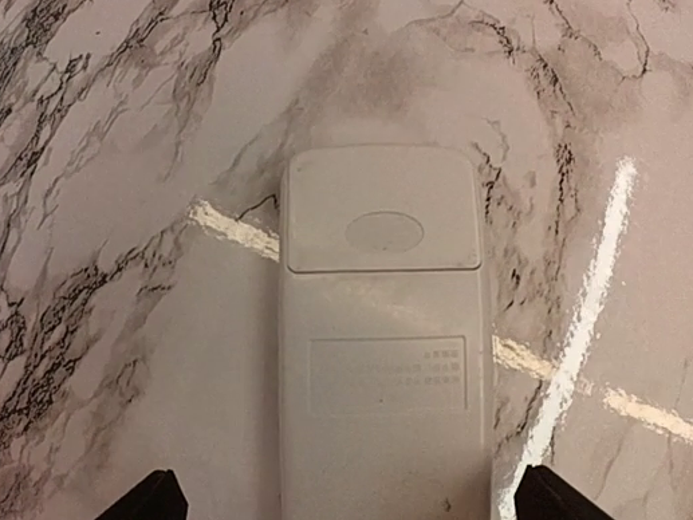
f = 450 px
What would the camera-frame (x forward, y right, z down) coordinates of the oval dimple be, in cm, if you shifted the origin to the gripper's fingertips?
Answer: (1.9, 0.7, -6.1)
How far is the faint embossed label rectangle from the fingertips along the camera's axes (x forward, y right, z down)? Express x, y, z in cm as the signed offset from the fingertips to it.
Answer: (1.3, 0.2, -2.6)
